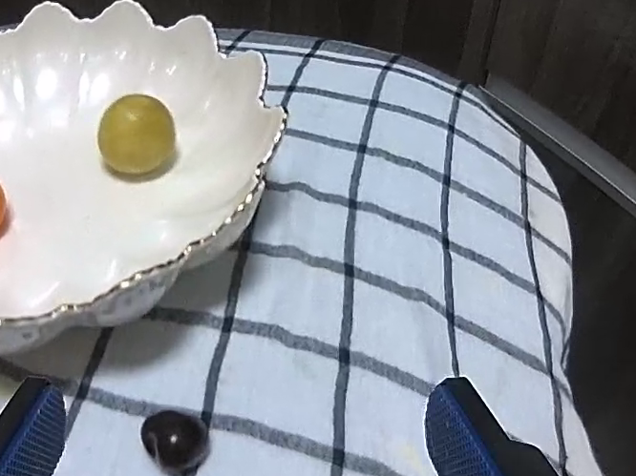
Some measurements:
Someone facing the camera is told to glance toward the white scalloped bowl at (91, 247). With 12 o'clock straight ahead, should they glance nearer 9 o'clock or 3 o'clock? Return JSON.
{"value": "3 o'clock"}
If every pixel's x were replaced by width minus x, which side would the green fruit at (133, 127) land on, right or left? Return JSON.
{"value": "right"}
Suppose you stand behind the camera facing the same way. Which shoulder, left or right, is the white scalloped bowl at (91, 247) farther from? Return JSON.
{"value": "right"}
